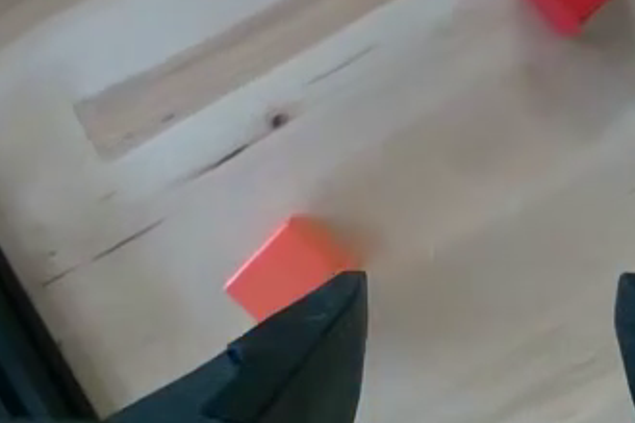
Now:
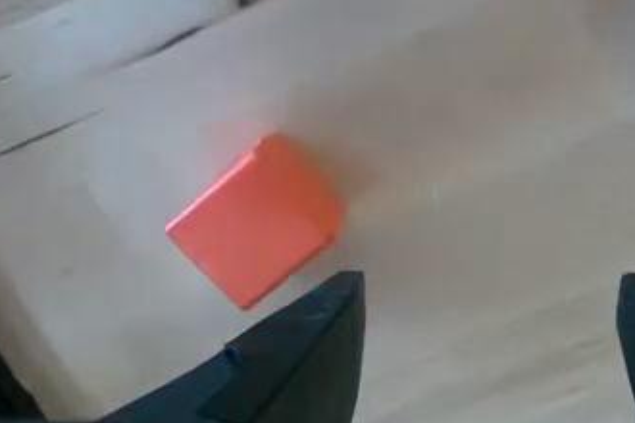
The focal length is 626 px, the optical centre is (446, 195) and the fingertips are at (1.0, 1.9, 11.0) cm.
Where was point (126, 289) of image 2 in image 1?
[193, 350]
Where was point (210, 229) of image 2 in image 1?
[257, 285]
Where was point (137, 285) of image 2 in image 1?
[201, 346]
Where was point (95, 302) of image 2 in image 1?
[169, 363]
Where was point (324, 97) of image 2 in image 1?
[338, 183]
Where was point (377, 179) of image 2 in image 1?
[385, 241]
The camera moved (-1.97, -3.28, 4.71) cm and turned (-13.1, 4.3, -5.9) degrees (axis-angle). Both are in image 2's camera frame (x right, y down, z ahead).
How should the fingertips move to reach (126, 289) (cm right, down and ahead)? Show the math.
In image 1: (193, 350)
Lens distortion: small
Corrected for the turn = (193, 350) rotated by (13.1, -4.3, 5.9) degrees = (136, 178)
Disparity in y = 178 - 289 = -111 px
Pixels from centre = 178 - 195 = -17 px
Depth = (focal length × move down - pixels from centre × move ahead) / disparity = (626 × (-3.28) - (-17) × 4.71) / (-111) = (-2053.28 - (-80.07)) / (-111) = -1973.21 / (-111) = 17.8 cm
Right of the camera ≈ -9.3 cm
Down from the camera ≈ 2.7 cm
Offset = (right, down, depth) - fingertips = (-9.3, 2.7, 17.8) - (1.0, 1.9, 11.0) = (-10.3, 0.8, 6.8) cm
Between the fingers? no
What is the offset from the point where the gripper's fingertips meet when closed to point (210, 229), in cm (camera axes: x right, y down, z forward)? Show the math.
In image 1: (257, 285)
Lens distortion: small
Corrected for the turn = (257, 285) rotated by (13.1, -4.3, 5.9) degrees = (204, 119)
Disparity in y = 119 - 229 = -110 px
Pixels from centre = 119 - 195 = -76 px
Depth = (focal length × move down - pixels from centre × move ahead) / disparity = (626 × (-3.28) - (-76) × 4.71) / (-110) = (-2053.28 - (-357.96)) / (-110) = -1695.32 / (-110) = 15.4 cm
Right of the camera = (x - centre x) × depth / focal length = (210 - 446) × 15.4 / 626 = -5.8 cm
Down from the camera = (y - centre y) × depth / focal length = (229 - 195) × 15.4 / 626 = 0.8 cm
Offset = (right, down, depth) - fingertips = (-5.8, 0.8, 15.4) - (1.0, 1.9, 11.0) = (-6.8, -1.1, 4.4) cm
Between the fingers? no
